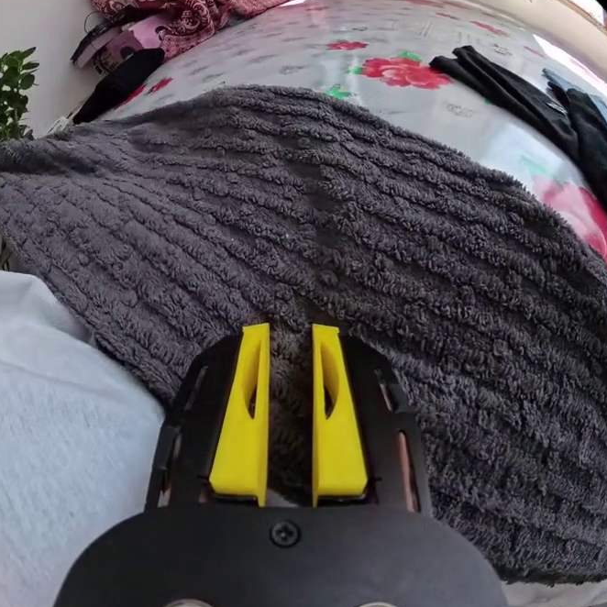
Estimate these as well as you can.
**Question:** Tell which is farther away: the surface at (347, 390) or the surface at (248, 446). Answer in a sentence.
**Answer:** That's the surface at (347, 390).

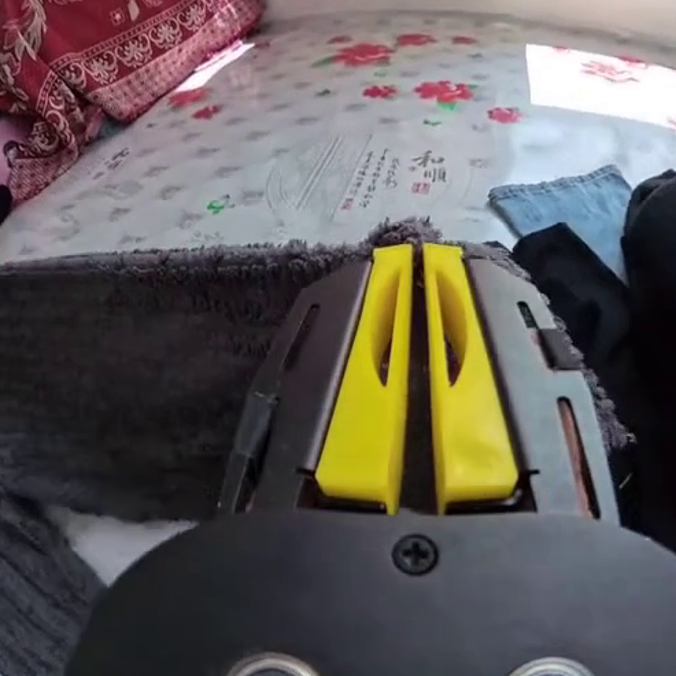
**Question:** Tell which is farther away: the surface at (649, 399) or the surface at (601, 262). Answer in a sentence.
**Answer:** That's the surface at (601, 262).

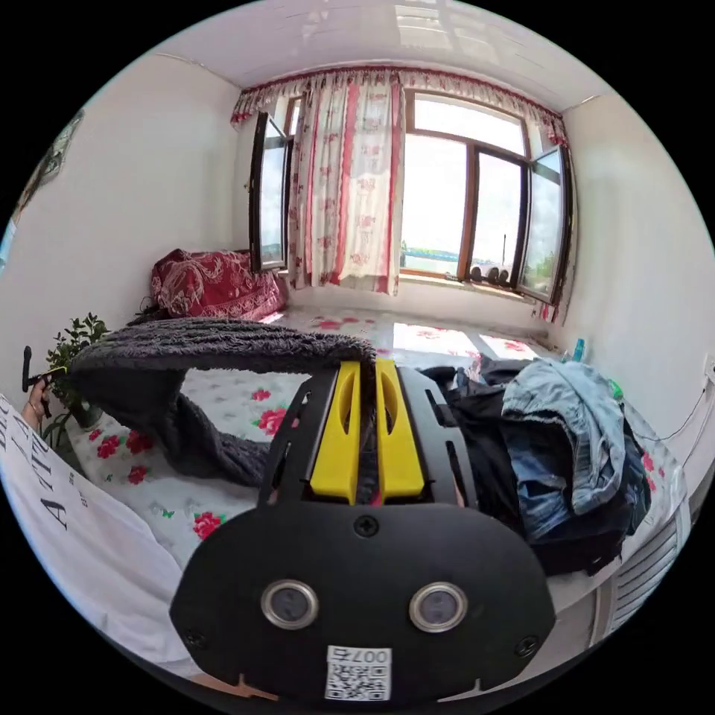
**Question:** Tell which is farther away: the surface at (232, 243) or the surface at (402, 470). Answer in a sentence.
**Answer:** That's the surface at (232, 243).

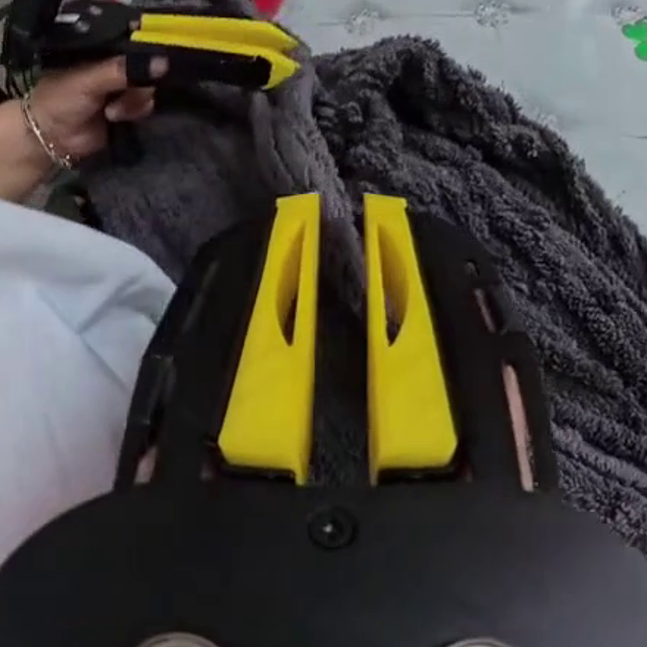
**Question:** Tell which is farther away: the surface at (500, 59) or the surface at (230, 558). Answer in a sentence.
**Answer:** That's the surface at (500, 59).

